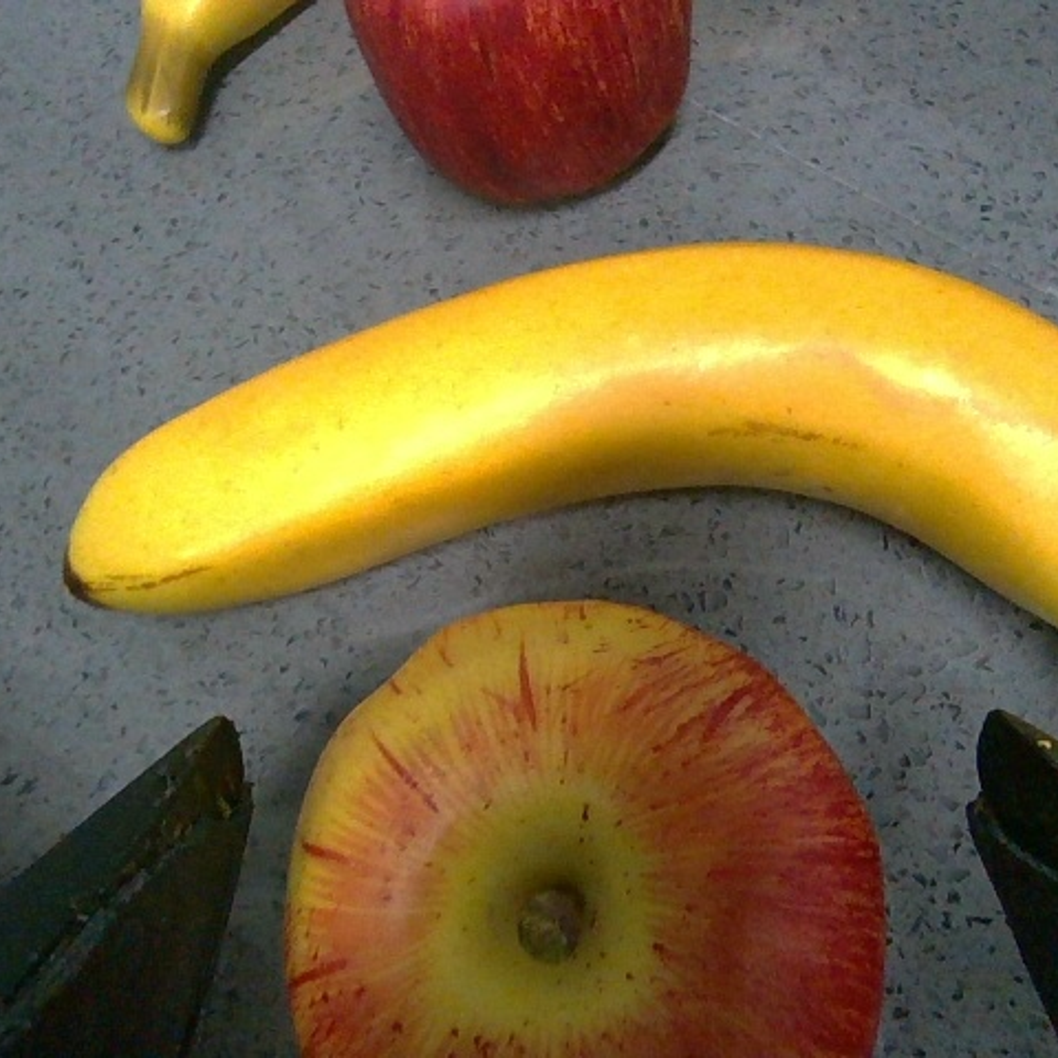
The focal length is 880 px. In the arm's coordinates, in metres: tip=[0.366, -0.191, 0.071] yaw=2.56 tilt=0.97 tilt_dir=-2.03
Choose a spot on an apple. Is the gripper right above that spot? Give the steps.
Apple: pixel (587, 849)
Spot straight below the gripper: (589, 727)
Gap right in the picture ≈ 0.000 m
Gap up in the picture ≈ -0.015 m
Picture right, in the arm's axes = (cos(yaw), sin(yaw)) = (cos(2.56), sin(2.56)) = (-0.836, 0.549)
Picture up, in the arm's axes = (-sin(yaw), cos(yaw)) = (-0.549, -0.836)
Move = gap right · picture right + gap up · picture up = 0.000 · (-0.836, 0.549) + (-0.015) · (-0.549, -0.836) = (0.008, 0.013) m
Goal = tip + move = (0.366, -0.191) + (0.008, 0.013) = (0.374, -0.178) m
Distance to move = √(0.008² + 0.013²) = 0.015 m
Lined up (within 0.02 m)? 0.015 < 0.02, so yes
